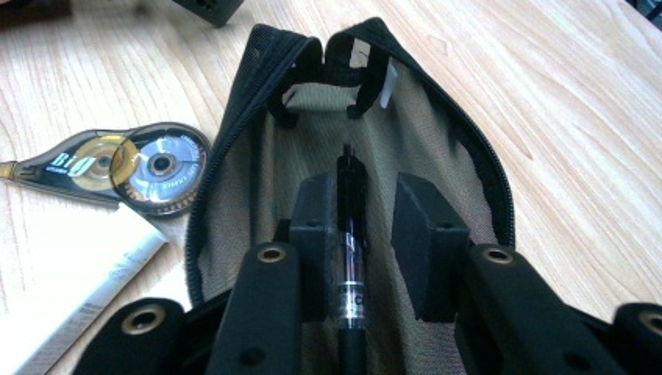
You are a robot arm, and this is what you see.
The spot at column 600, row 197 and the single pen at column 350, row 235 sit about 15 cm from each other.
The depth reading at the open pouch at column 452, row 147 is 12 cm.
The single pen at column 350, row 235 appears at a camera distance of 16 cm.
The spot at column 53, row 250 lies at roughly 15 cm from the camera.
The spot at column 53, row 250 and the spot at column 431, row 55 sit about 25 cm from each other.
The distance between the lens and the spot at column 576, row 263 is 18 cm.
